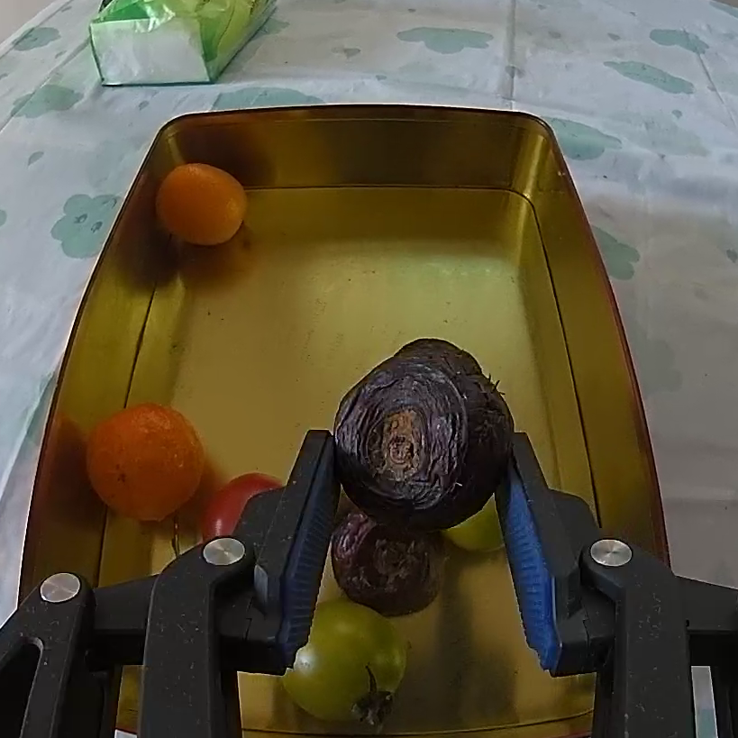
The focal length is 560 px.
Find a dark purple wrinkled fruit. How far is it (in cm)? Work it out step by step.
Position in the image: (423, 430)
Edges: (350, 497), (494, 386)
Size in the image = √((494 - 350)² + (497 - 386)²) = 182 px
Real size ≈ 3.7 cm
Distance from the camera = focal length × real size / size in the image = 560 × 3.7 / 182 = 11.4 cm
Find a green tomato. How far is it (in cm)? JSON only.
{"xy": [349, 669], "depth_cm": 11.7}
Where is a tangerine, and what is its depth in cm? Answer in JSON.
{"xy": [143, 454], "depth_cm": 14.5}
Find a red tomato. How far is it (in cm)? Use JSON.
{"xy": [214, 511], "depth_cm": 14.6}
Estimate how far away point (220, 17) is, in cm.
30.3
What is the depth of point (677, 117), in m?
0.33
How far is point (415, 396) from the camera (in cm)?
11.0
